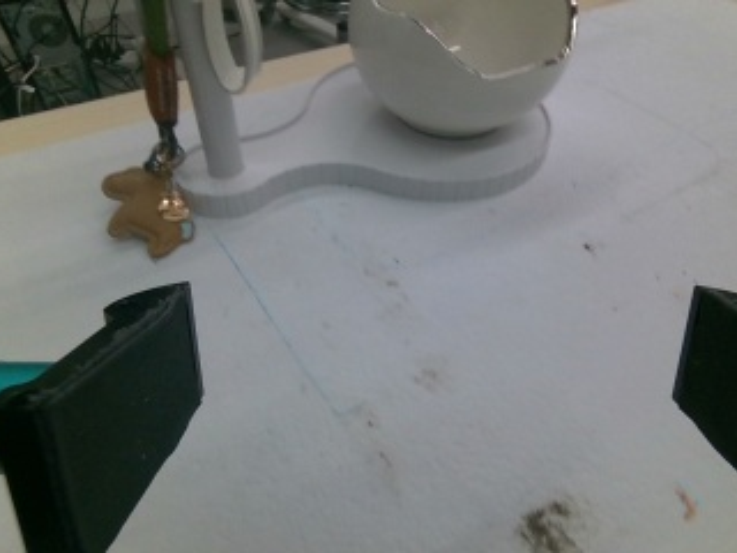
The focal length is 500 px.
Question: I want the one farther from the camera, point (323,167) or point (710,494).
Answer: The more distant is point (323,167).

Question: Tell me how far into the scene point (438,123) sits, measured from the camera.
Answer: Close to 29 centimeters.

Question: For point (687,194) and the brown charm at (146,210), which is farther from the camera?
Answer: Point (687,194), I'd say.

